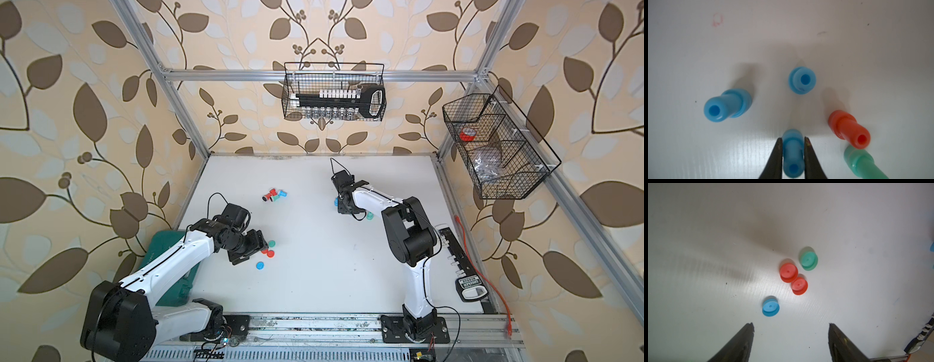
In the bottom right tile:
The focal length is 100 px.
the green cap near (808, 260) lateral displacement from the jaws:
27 mm right
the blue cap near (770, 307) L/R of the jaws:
left
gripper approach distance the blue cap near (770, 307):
53 mm
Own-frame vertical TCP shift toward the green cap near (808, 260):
up
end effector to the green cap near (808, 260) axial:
77 mm
